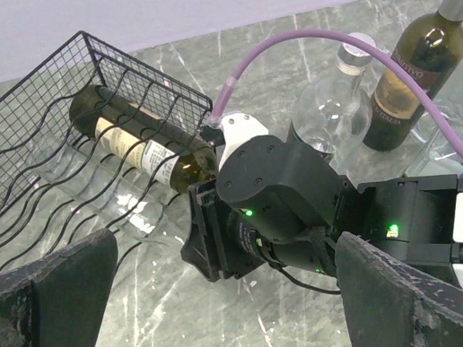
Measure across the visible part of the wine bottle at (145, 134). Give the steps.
Real size ≈ 7.3 cm
Edges: (129, 163), (157, 115)
Size in the image = √((157 - 129)² + (163 - 115)²) = 56 px
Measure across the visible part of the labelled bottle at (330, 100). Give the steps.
Real size ≈ 8.3 cm
Edges: (307, 86), (368, 122)
Size in the image = √((368 - 307)² + (122 - 86)²) = 71 px
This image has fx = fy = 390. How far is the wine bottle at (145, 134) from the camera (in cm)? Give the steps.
Distance = focal length × real size / size in the image = 390 × 7.3 / 56 = 50.8 cm
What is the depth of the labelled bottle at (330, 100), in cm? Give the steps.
Distance = focal length × real size / size in the image = 390 × 8.3 / 71 = 45.6 cm
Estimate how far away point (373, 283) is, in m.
0.108
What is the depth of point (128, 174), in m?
0.558
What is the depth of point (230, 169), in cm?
27.5
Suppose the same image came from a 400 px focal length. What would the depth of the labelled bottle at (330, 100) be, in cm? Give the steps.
Distance = focal length × real size / size in the image = 400 × 8.3 / 71 = 46.8 cm
